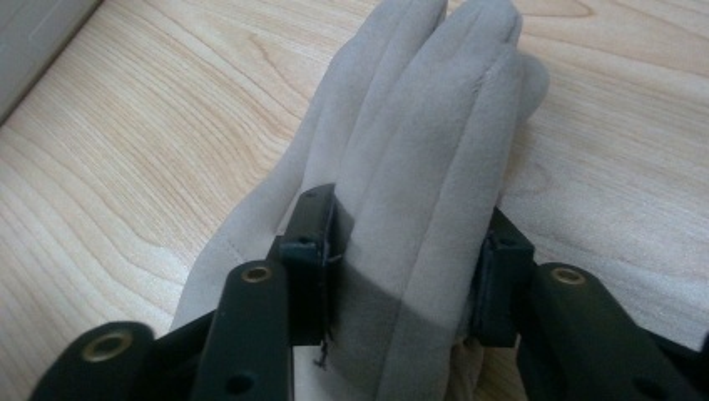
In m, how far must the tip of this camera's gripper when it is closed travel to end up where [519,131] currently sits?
0.054

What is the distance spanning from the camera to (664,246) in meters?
0.098

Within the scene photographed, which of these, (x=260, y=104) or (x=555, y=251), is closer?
(x=555, y=251)

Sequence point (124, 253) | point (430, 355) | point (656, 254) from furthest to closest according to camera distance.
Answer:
point (124, 253) → point (656, 254) → point (430, 355)

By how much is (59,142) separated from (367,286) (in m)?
0.187

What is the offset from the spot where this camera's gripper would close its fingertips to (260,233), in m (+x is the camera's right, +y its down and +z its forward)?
(-0.038, 0.004, 0.002)

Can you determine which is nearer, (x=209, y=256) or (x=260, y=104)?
(x=209, y=256)

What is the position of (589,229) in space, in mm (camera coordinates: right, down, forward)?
(68, 9, 104)

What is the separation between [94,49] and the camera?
7.72 inches

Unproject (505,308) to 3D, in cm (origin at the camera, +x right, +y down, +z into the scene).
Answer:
(3.1, 2.2, 7.4)

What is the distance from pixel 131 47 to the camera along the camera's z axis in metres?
0.188

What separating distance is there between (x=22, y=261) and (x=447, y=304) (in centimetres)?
18.9

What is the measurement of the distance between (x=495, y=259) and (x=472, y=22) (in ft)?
0.193

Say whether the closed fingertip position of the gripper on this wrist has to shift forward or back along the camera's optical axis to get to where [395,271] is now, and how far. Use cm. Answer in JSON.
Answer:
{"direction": "back", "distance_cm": 3.5}

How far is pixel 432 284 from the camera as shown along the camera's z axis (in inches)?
2.99

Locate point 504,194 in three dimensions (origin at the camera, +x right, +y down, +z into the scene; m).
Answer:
(0.047, -0.002, 0.114)

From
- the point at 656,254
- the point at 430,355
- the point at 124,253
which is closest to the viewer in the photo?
the point at 430,355

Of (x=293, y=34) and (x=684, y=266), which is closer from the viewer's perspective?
(x=684, y=266)

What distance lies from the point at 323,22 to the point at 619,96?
0.115 meters

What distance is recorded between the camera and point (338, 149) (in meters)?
0.108

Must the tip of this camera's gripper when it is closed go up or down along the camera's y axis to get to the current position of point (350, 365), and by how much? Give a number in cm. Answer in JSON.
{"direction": "down", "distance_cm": 3.0}

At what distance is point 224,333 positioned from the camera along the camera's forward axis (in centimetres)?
5.5

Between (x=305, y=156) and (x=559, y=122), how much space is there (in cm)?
8.3

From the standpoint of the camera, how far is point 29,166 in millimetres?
180

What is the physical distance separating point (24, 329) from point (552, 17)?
0.239m

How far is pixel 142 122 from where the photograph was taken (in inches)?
6.63

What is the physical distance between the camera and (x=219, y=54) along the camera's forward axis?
0.169 metres
